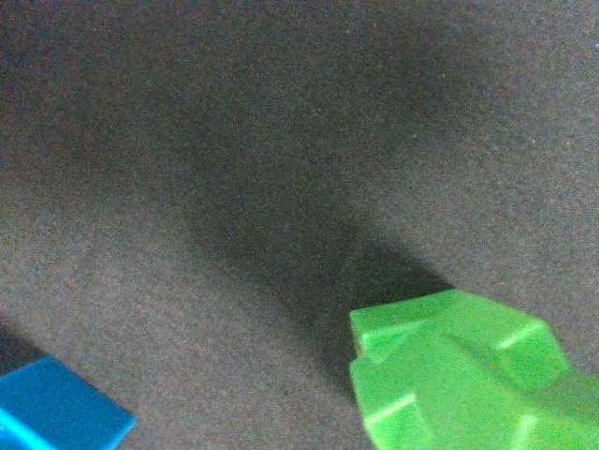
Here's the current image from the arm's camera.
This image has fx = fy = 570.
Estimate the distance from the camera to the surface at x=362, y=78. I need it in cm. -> The camera is 15.8cm from the surface at x=362, y=78.
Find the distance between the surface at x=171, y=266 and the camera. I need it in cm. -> That's 15.9cm.
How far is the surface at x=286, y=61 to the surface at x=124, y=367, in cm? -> Straight line: 9.6cm.
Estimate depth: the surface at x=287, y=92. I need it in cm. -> That's 15.8cm.
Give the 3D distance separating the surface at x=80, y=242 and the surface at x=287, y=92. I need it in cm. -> approx 7.1cm
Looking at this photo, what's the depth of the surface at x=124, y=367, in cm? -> About 15.9cm from the camera.
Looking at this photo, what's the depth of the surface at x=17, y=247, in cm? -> Somewhere near 16.0cm.
